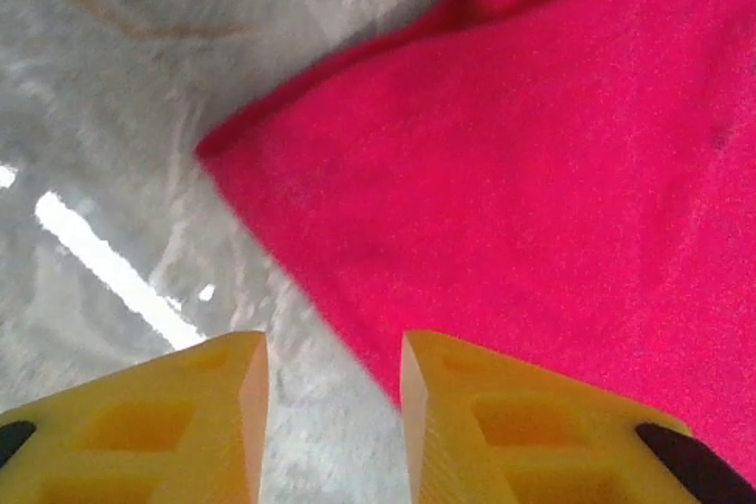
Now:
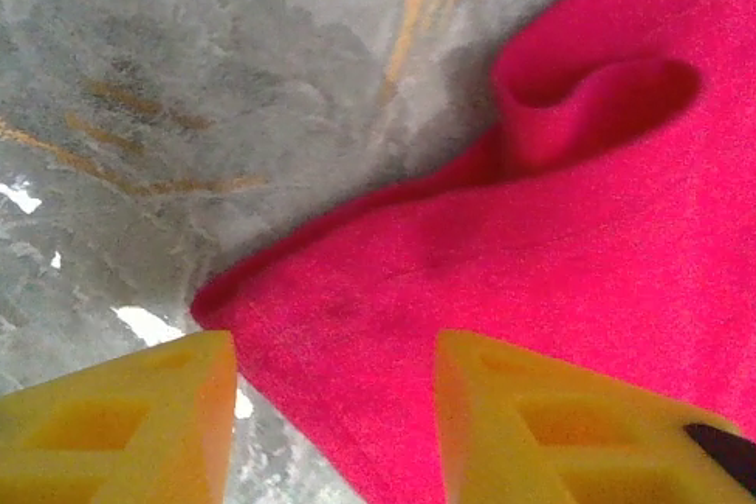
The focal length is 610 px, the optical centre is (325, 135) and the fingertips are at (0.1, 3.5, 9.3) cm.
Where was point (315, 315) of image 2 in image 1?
[305, 169]
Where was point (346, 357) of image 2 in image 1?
[333, 209]
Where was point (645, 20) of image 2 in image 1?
out of view
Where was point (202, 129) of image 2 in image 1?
out of view
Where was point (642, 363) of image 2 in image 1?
[594, 223]
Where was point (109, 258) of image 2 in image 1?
[110, 100]
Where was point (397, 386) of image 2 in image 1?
[378, 238]
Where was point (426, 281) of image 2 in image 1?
[403, 135]
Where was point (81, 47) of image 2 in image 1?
out of view
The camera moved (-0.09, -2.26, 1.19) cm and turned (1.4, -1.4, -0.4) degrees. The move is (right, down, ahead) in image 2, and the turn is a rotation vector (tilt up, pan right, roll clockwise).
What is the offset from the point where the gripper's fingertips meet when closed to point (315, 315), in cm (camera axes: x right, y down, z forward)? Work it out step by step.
Match in image 1: (305, 169)
Lens distortion: small
Corrected for the turn = (305, 169) rotated by (-1.4, 1.4, 0.4) degrees = (320, 184)
Disparity in y = 184 - 315 = -131 px
Pixels from centre = 184 - 135 = 49 px
Depth = (focal length · move down - pixels from centre · move ahead) / disparity = (610 · (-2.26) - 49 · 1.19) / (-131) = (-1378.6 - 58.31) / (-131) = -1436.91 / (-131) = 11.0 cm
Right of the camera = (x - centre x) · depth / focal length = (315 - 325) · 11.0 / 610 = -0.2 cm
Down from the camera = (y - centre y) · depth / focal length = (315 - 135) · 11.0 / 610 = 3.2 cm
From the fingertips = (right, down, depth) - fingertips = (-0.2, 3.2, 11.0) - (0.1, 3.5, 9.3) = (-0.3, -0.3, 1.7) cm
Between the fingers? no
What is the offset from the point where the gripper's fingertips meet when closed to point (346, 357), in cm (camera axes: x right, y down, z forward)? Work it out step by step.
Match in image 1: (333, 209)
Lens distortion: small
Corrected for the turn = (333, 209) rotated by (-1.4, 1.4, 0.4) degrees = (347, 224)
Disparity in y = 224 - 357 = -133 px
Pixels from centre = 224 - 135 = 89 px
Depth = (focal length · move down - pixels from centre · move ahead) / disparity = (610 · (-2.26) - 89 · 1.19) / (-133) = (-1378.6 - 105.91) / (-133) = -1484.51 / (-133) = 11.2 cm
Right of the camera = (x - centre x) · depth / focal length = (346 - 325) · 11.2 / 610 = 0.4 cm
Down from the camera = (y - centre y) · depth / focal length = (357 - 135) · 11.2 / 610 = 4.1 cm
From the fingertips = (right, down, depth) - fingertips = (0.4, 4.1, 11.2) - (0.1, 3.5, 9.3) = (0.3, 0.6, 1.9) cm
Between the fingers? maybe
